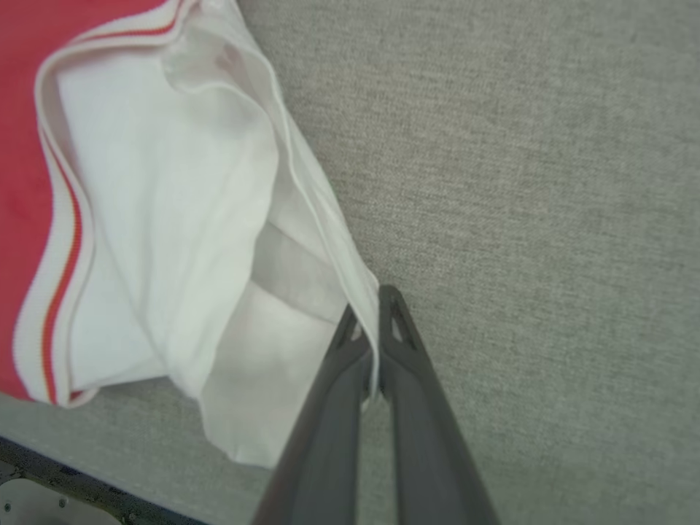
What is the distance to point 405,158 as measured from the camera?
118 millimetres

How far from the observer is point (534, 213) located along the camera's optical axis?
11.1 centimetres

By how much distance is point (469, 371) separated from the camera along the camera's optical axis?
0.372 feet

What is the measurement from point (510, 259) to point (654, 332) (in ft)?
0.159

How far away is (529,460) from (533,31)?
13.7 centimetres

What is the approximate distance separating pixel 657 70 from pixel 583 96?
0.080 ft

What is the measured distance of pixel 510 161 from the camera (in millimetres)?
112

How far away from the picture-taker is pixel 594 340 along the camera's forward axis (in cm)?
10.7

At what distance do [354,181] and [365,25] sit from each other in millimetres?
54

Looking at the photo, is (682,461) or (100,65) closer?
(682,461)

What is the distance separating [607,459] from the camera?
106mm

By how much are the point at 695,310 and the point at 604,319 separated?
27mm

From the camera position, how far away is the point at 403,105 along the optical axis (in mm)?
118

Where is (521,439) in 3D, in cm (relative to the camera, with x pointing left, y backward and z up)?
(-5.4, -11.1, -5.6)

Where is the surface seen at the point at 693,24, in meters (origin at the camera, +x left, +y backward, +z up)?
(-0.106, -0.101, 0.074)

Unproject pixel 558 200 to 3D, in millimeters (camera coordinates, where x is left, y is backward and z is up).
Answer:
(-66, -110, 19)

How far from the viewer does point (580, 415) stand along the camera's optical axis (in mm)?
108

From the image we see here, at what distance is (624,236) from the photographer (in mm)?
107

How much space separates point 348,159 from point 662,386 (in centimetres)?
12.2
